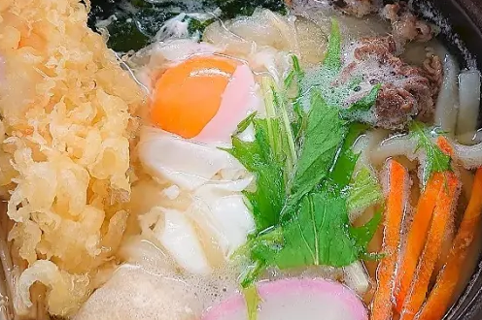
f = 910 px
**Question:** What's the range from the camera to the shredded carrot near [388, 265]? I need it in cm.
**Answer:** About 23.3 centimetres.

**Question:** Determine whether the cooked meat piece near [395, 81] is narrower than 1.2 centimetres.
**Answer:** No.

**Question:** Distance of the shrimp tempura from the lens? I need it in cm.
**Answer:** About 22.4 centimetres.

